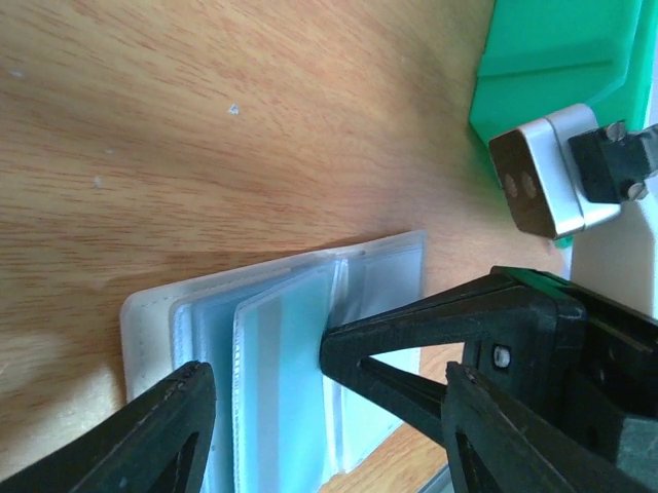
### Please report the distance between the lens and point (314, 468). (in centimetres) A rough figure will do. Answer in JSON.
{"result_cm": 16}

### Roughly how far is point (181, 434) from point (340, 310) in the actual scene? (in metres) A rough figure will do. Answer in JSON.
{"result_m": 0.09}

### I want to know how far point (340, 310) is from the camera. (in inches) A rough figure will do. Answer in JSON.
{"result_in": 6}

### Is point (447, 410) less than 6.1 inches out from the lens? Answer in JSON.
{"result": true}

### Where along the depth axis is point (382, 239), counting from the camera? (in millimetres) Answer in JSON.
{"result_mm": 189}

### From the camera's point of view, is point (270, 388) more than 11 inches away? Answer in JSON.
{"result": false}

